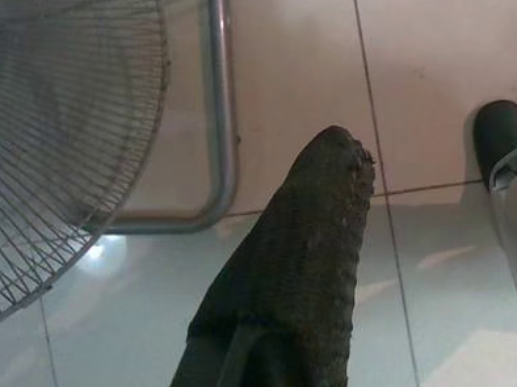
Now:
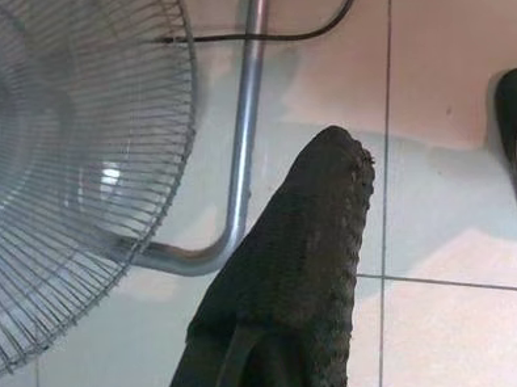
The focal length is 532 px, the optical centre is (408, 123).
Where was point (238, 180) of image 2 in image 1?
[222, 121]
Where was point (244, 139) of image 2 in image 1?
[222, 79]
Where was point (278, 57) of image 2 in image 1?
out of view
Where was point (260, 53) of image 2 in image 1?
out of view
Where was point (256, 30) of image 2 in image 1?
out of view
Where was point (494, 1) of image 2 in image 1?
out of view
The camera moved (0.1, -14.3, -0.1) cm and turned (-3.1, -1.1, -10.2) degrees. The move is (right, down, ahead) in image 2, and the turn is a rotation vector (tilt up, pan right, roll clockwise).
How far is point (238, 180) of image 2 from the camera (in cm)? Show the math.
Match in image 1: (222, 121)
Lens distortion: small
Without the rotation = (222, 121) rotated by (3.1, 1.1, 10.2) degrees = (239, 61)
Parallax in y = 61 - 180 = -119 px
Pixels from centre = 61 - 123 = -62 px
Depth = (focal length * move down - pixels from centre * move ahead) / parallax = (532 * (-14.3) - (-62) * (-0.1)) / (-119) = (-7607.6 - 6.2) / (-119) = -7613.8 / (-119) = 64.0 cm
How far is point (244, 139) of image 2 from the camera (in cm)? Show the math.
Match in image 1: (222, 79)
Lens distortion: small
Without the rotation = (222, 79) rotated by (3.1, 1.1, 10.2) degrees = (245, 19)
Parallax in y = 19 - 139 = -120 px
Pixels from centre = 19 - 123 = -104 px
Depth = (focal length * move down - pixels from centre * move ahead) / parallax = (532 * (-14.3) - (-104) * (-0.1)) / (-120) = (-7607.6 - 10.4) / (-120) = -7618 / (-120) = 63.5 cm
